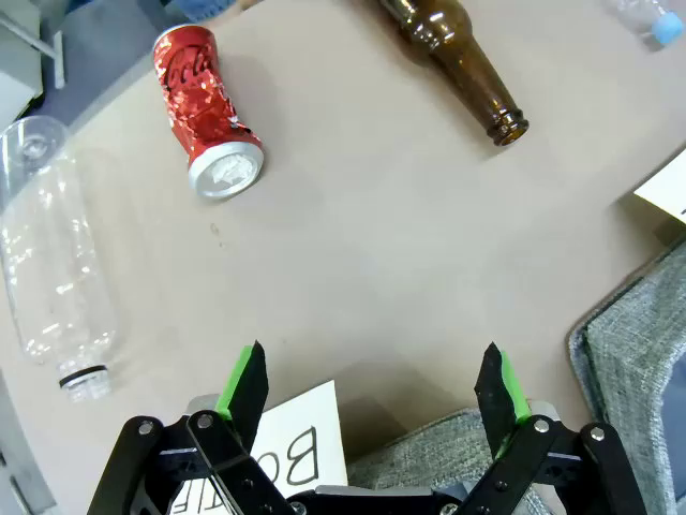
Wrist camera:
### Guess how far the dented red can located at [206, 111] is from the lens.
22.7 cm

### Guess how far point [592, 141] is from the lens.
22.5 cm

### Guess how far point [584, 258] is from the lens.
22.1 cm

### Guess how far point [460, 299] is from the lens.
23.3 cm

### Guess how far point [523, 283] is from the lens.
22.7 cm

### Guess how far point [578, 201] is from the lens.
22.4 cm

